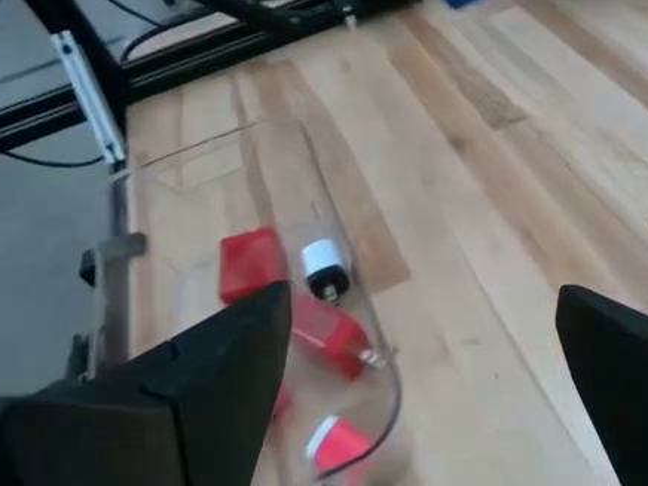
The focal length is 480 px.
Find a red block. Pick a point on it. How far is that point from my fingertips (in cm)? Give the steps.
Where the fingertips would meet: at (427, 304), depth ~ 10.9 cm
Red block: at (253, 265), depth ~ 37.2 cm
Forward = object depth - fingertip depth = 37.2 - 10.9 = 26.3 cm
Right of the fingertips ~ -10.9 cm
Down from the fingertips ~ 1.4 cm
Total distance = sqrt(forward**2 + right**2 + down**2) = sqrt(26.3**2 + (-10.9)**2 + 1.4**2) = 28.5 cm
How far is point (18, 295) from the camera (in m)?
1.652
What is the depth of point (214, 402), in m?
0.069
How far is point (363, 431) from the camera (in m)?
0.310
